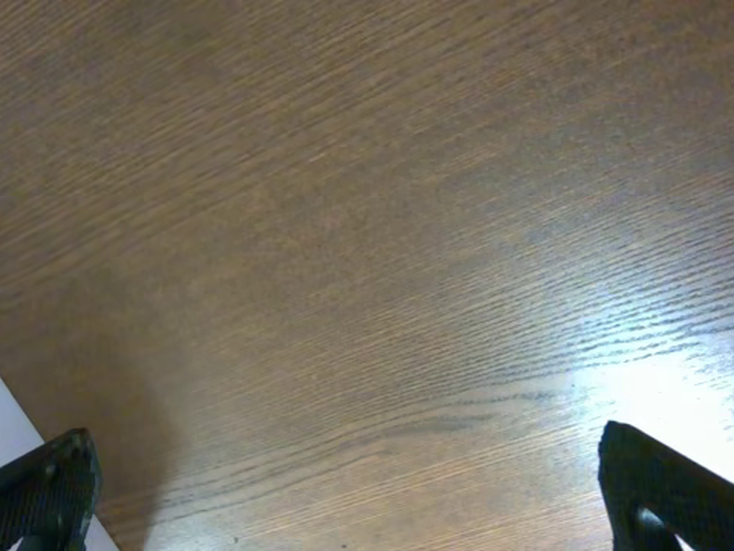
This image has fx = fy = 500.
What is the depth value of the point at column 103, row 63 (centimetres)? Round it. 23 centimetres
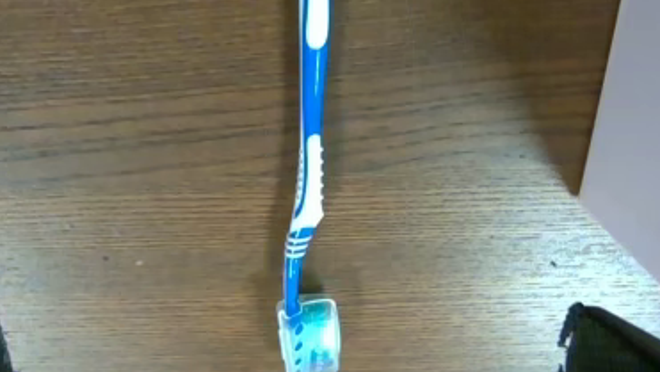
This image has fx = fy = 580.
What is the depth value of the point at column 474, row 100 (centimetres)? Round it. 21 centimetres
